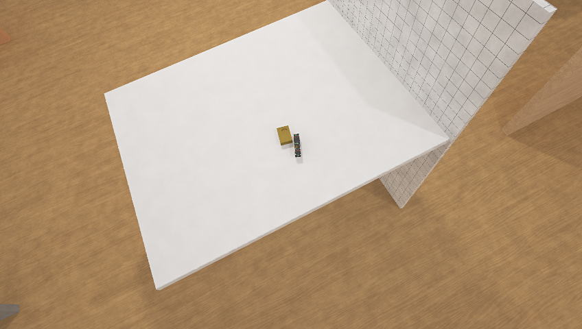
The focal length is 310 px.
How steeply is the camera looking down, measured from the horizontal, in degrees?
64
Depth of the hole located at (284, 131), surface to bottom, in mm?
4
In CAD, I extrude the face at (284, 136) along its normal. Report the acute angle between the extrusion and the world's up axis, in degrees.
2
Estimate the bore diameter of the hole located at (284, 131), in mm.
23
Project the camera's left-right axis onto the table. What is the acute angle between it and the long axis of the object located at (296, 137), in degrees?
87
